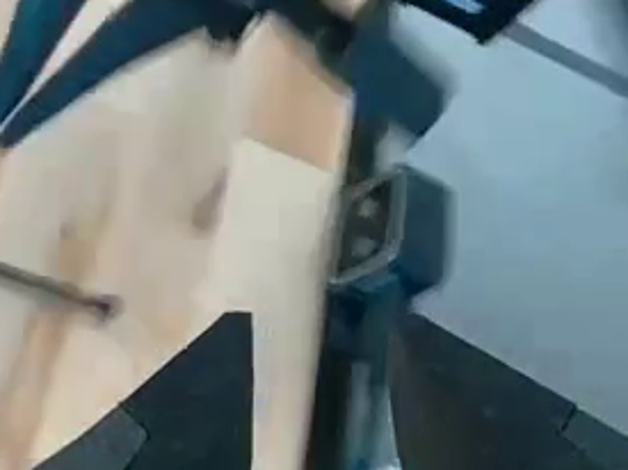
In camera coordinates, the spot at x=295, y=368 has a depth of 29.5 centimeters.
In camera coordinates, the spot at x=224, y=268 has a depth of 29.8 centimeters.
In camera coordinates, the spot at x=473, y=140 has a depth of 145.6 centimeters.
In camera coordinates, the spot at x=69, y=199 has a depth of 27.8 centimeters.
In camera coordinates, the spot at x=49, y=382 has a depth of 24.7 centimeters.
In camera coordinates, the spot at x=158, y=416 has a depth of 7.1 centimeters.
